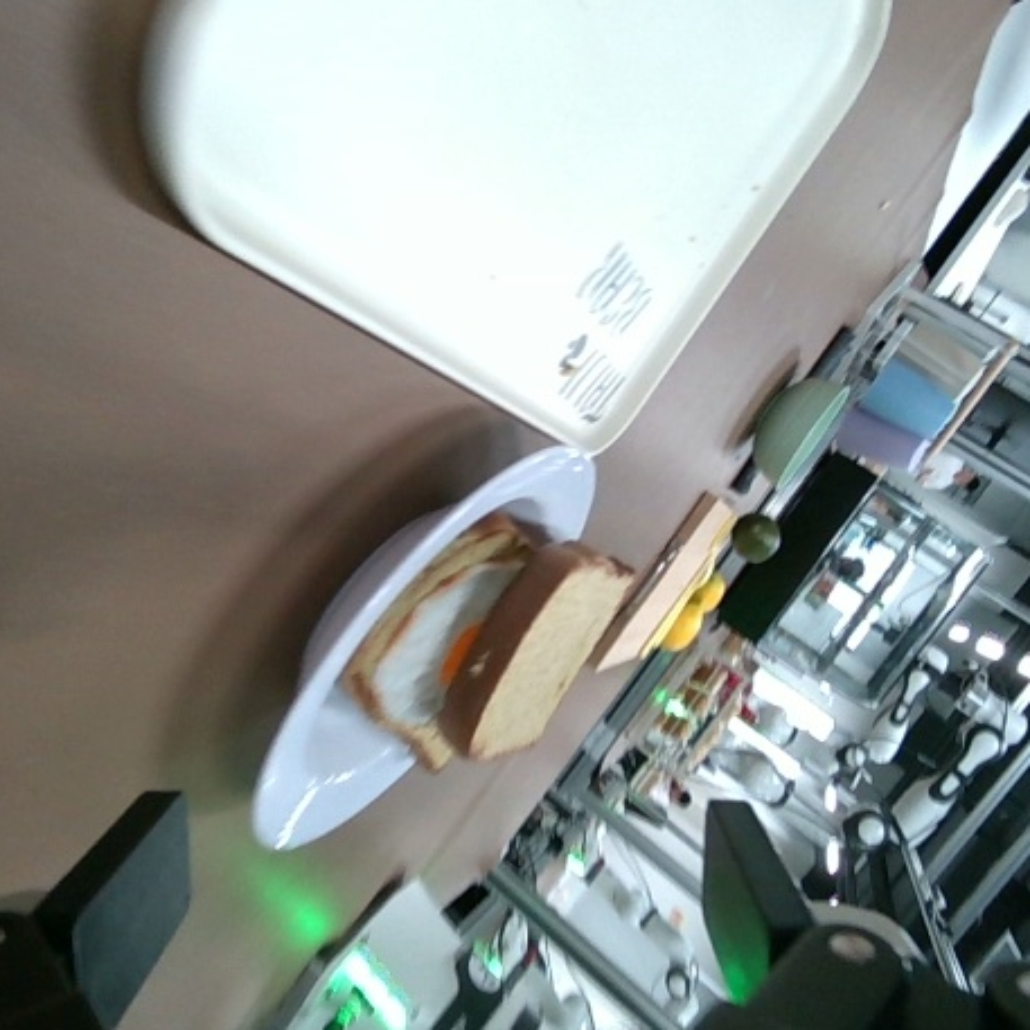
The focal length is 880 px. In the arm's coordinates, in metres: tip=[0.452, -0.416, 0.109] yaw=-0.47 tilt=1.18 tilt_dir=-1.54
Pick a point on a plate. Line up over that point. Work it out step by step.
Plate: pixel (316, 785)
Spot straight below the gripper: (69, 503)
Gap right in the image ~ 0.001 m
Gap up in the image ~ -0.227 m
Image right, in the arm's axes = (cos(yaw), sin(yaw)) = (cos(-0.47), sin(-0.47)) = (0.892, -0.453)
Image up, in the arm's axes = (-sin(yaw), cos(yaw)) = (0.453, 0.892)
Move = gap right * image right + gap up * image up = 0.001 * (0.892, -0.453) + (-0.227) * (0.453, 0.892) = (-0.102, -0.203) m
Target = tip + move = (0.452, -0.416) + (-0.102, -0.203) = (0.350, -0.619) m
Length of the move = sqrt((-0.102)**2 + (-0.203)**2) = 0.227 m
Lined up to begin with (within 0.02 m)? 0.227 >= 0.02, so no
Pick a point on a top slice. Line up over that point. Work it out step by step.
Top slice: pixel (542, 650)
Spot straight below the gripper: (69, 503)
Gap right in the image ~ 0.108 m
Gap up in the image ~ -0.200 m
Image right, in the arm's axes = (cos(yaw), sin(yaw)) = (cos(-0.47), sin(-0.47)) = (0.892, -0.453)
Image up, in the arm's axes = (-sin(yaw), cos(yaw)) = (0.453, 0.892)
Move = gap right * image right + gap up * image up = 0.108 * (0.892, -0.453) + (-0.200) * (0.453, 0.892) = (0.006, -0.227) m
Target = tip + move = (0.452, -0.416) + (0.006, -0.227) = (0.458, -0.643) m
Length of the move = sqrt(0.006**2 + (-0.227)**2) = 0.227 m
Lined up to begin with (within 0.02 m)? 0.227 >= 0.02, so no
